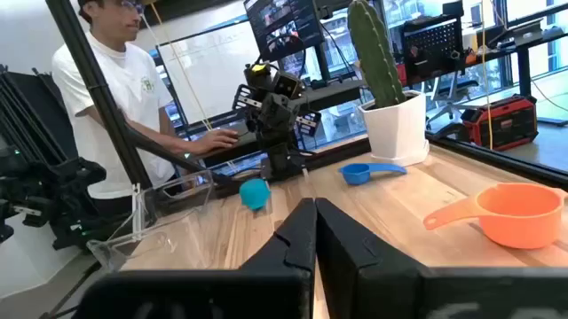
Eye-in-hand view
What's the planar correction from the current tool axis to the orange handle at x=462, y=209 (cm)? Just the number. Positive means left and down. -20.1, 12.1
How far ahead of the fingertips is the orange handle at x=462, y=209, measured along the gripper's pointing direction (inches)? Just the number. 8.2
